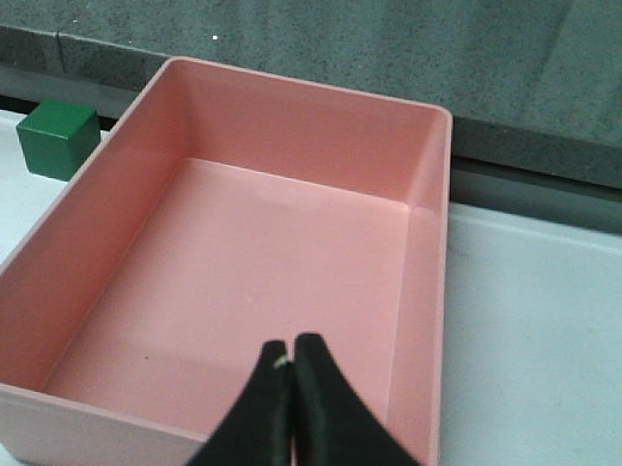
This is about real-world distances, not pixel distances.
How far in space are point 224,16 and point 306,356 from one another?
0.537 m

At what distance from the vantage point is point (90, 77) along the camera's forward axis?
1.750 feet

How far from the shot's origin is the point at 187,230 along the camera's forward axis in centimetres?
48.4

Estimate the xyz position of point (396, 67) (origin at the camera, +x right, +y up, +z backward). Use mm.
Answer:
(79, 152, -544)

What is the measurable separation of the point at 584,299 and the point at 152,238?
0.354 meters

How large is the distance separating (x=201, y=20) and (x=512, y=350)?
405 millimetres

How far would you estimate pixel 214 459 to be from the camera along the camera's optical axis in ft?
0.240

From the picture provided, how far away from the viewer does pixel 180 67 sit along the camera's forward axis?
19.32 inches

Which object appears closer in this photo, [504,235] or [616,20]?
[504,235]

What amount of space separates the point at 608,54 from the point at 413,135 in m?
0.268

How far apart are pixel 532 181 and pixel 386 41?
19.4 centimetres

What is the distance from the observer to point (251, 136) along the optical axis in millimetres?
525

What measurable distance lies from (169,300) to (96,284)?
53mm

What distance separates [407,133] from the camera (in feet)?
1.627

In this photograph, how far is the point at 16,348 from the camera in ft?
1.093

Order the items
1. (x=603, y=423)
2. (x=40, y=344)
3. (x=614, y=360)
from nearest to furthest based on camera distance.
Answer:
(x=40, y=344), (x=603, y=423), (x=614, y=360)

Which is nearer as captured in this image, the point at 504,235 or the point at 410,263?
the point at 410,263

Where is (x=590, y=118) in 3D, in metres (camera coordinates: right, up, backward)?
(0.237, 0.097, -0.514)

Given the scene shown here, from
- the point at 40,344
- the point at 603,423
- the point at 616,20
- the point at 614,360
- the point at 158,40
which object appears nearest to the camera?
the point at 40,344

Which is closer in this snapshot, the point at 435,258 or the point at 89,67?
the point at 435,258

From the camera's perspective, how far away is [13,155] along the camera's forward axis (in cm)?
53.5

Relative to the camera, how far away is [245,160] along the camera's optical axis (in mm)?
545

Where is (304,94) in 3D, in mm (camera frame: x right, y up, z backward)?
(-6, 115, -488)
